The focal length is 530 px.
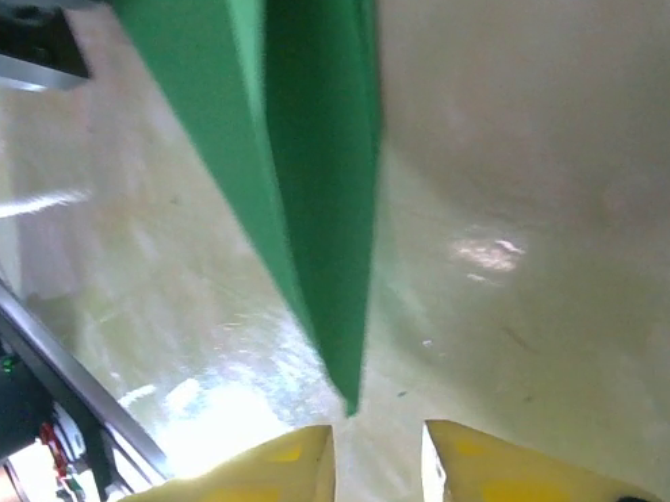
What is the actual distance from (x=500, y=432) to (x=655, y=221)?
1.99 inches

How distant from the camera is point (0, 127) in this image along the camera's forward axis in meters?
0.274

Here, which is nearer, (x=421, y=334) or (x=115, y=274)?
(x=421, y=334)

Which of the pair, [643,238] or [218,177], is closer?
[643,238]

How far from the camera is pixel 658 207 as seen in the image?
0.217 feet

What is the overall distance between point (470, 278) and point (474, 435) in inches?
1.03

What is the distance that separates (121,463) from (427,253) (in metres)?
0.284

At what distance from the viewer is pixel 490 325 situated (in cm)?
9.2

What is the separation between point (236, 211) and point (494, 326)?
0.075 m

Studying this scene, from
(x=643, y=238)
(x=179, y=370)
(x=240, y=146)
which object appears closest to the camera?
(x=643, y=238)

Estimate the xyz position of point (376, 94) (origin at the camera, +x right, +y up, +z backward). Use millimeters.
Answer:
(8, 28, -94)

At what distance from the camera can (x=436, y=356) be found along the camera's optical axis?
0.341ft

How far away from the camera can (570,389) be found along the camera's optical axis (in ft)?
0.276

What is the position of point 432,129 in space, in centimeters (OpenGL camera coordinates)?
(1.7, 2.1, -8.8)

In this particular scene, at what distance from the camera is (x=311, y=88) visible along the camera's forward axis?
96 millimetres

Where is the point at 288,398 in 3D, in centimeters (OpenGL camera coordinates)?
(-1.3, -4.2, -15.1)

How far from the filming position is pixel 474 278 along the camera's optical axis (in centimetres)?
9.1

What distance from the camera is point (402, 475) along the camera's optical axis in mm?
124

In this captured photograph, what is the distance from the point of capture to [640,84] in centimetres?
6.3

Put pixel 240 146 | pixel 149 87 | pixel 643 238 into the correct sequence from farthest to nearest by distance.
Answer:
pixel 149 87
pixel 240 146
pixel 643 238

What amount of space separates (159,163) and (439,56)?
0.106 m

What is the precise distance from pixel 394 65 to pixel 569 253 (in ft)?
0.140

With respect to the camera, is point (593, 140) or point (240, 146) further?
point (240, 146)
